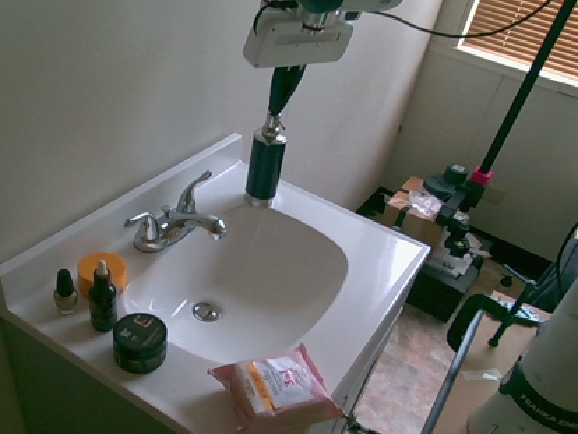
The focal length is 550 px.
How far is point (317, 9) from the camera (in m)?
0.701
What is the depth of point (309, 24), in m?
0.840
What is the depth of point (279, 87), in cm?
93.0
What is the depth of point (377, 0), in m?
0.728
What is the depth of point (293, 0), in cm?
81.6
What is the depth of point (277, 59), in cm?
86.4
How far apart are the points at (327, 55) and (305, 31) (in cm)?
9.1
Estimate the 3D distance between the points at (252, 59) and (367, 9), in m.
0.185
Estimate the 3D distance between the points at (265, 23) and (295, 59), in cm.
9.5
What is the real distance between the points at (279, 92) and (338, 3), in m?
0.251
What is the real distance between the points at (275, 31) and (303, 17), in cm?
4.7
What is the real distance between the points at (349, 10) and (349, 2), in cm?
2.5
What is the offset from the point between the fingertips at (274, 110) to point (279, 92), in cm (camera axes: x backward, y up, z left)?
4.5, 1.6, -0.7
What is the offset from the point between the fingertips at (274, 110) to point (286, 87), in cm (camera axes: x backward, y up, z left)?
4.5, 2.5, -1.9
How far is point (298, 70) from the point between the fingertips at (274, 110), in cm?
8.5
